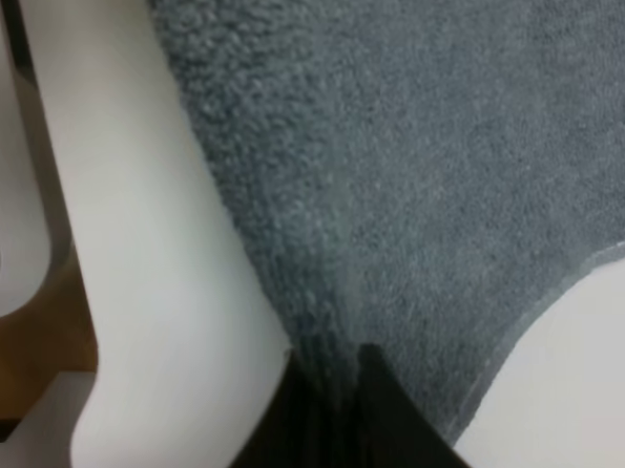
Q: Who's farther from the camera here, the spot at pixel (594, 143) or the spot at pixel (496, 438)? Answer in a sentence.
A: That's the spot at pixel (496, 438).
Q: What depth would a depth sensor at the camera report for the spot at pixel (619, 201)? Tell me briefly.
A: Estimated at 22.7 centimetres.
Q: Estimate depth: the spot at pixel (581, 451). Tell me briefly.
A: Maybe 26.7 centimetres.
Q: Does the camera see the spot at pixel (559, 41) at a greater distance than the spot at pixel (623, 357)? (yes/no)
A: No
Q: How much distance separates the camera from the spot at pixel (565, 339)? Tell me briefly.
A: Roughly 25.0 centimetres from the viewpoint.
